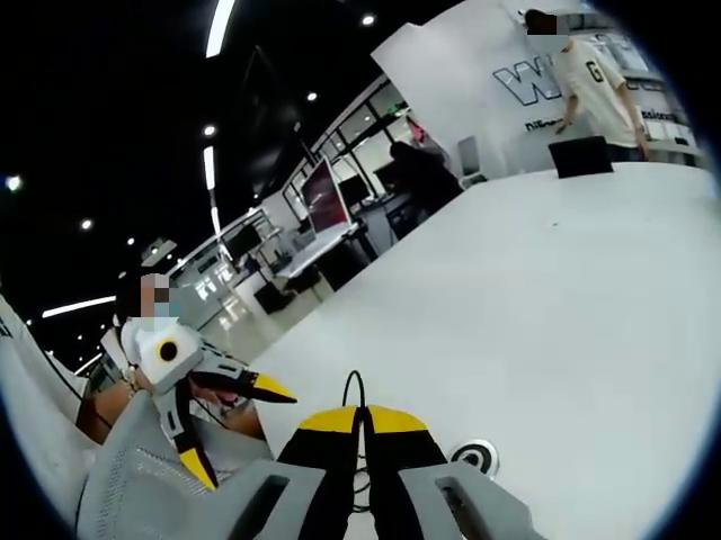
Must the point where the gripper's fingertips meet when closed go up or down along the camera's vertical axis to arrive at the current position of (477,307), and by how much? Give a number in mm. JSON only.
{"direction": "up", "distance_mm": 35}

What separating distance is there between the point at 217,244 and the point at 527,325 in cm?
542.9

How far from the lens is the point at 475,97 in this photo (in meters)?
1.59

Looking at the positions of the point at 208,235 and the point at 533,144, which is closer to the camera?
the point at 533,144

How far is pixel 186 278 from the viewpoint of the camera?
4.13m

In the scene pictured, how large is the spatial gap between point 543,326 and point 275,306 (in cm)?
371.7

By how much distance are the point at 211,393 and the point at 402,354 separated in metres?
0.26

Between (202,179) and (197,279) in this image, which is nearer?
(202,179)

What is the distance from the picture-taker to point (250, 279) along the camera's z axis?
3419 mm

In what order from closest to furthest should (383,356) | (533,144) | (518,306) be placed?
(518,306) < (383,356) < (533,144)

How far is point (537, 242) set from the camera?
33.5cm

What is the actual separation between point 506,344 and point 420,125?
8.766ft

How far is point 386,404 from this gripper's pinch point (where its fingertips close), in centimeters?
13.1

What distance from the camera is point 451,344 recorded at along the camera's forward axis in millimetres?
266

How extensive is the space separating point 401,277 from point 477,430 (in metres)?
0.38

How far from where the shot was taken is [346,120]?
3302 millimetres

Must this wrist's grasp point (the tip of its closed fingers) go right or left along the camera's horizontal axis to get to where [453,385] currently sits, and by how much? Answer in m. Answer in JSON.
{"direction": "right", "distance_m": 0.087}

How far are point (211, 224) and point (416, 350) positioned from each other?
5.38 metres

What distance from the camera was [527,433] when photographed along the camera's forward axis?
12.7 centimetres

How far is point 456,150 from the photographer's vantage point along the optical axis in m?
2.02

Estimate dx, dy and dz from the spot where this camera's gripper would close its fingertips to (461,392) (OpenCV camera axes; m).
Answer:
(0.092, 0.040, 0.077)

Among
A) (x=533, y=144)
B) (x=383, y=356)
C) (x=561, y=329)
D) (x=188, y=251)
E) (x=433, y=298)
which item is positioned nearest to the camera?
(x=561, y=329)

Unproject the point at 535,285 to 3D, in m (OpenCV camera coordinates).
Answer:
(0.233, -0.004, 0.261)

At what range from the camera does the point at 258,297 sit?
345.9 centimetres

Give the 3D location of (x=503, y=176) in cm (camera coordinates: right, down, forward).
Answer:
(140.6, -112.7, 190.4)

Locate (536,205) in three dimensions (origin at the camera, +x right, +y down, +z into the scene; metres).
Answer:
(0.442, -0.211, 0.461)

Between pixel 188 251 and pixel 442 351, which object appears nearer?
pixel 442 351
